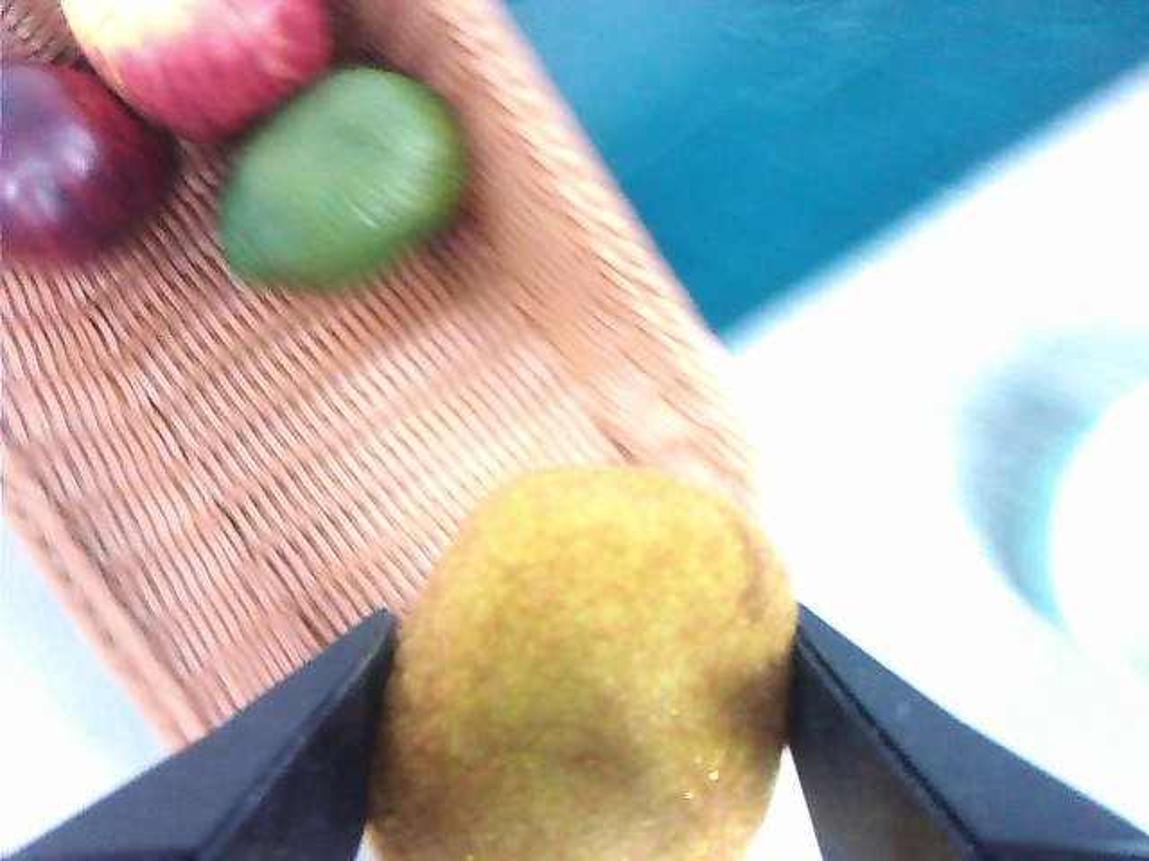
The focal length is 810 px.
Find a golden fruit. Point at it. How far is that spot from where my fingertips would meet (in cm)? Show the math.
Where the fingertips would meet: pixel (594, 627), depth ≈ 12.3 cm
Golden fruit: pixel (586, 675), depth ≈ 9.2 cm
Ahead = object depth - fingertip depth = 9.2 - 12.3 = -3.1 cm
Right of the fingertips ≈ -0.1 cm
Down from the fingertips ≈ -0.2 cm
Straight-line distance = √(ahead² + right² + down²) = √((-3.1)² + (-0.1)² + (-0.2)²) = 3.1 cm
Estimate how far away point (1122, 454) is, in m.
0.32
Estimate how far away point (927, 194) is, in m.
0.32
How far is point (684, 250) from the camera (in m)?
0.31
